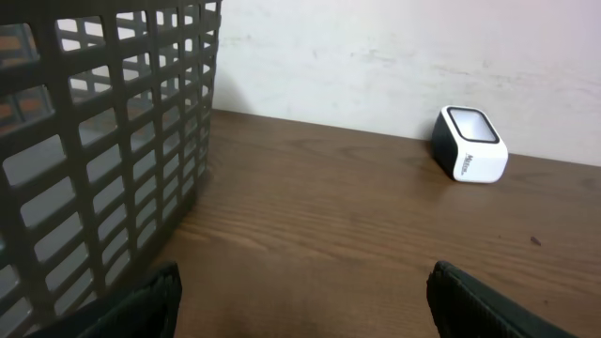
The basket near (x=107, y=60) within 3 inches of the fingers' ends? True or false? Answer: False
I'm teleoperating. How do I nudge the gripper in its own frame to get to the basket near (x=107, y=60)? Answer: Left 3.9 inches, up 2.1 inches, forward 3.6 inches
